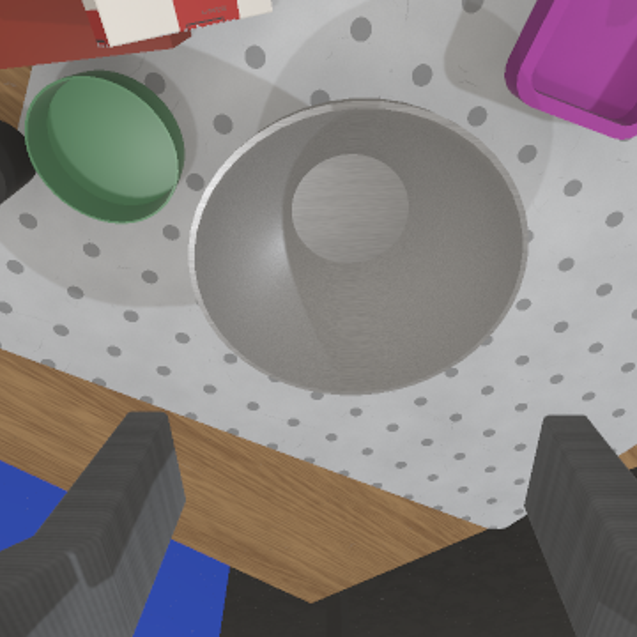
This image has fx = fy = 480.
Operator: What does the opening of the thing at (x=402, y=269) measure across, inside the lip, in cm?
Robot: ~13.2 centimeters.
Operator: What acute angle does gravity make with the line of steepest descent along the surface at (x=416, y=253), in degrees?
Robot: ~41 deg.
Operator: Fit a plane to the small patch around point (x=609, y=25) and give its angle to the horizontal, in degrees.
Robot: ~0 deg.
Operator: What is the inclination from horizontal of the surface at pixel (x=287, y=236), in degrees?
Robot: ~45 deg.
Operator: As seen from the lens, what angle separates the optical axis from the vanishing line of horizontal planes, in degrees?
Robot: ~53 deg.
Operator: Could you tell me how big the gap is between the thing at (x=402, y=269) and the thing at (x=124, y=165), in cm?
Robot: ~3.2 centimeters.
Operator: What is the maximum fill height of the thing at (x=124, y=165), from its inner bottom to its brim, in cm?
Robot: ~1.7 centimeters.
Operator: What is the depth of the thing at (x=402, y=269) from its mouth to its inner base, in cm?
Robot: ~6.3 centimeters.
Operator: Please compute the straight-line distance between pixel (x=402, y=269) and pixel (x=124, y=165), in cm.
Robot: ~14.8 centimeters.
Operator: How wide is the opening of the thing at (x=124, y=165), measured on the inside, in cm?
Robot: ~6.3 centimeters.
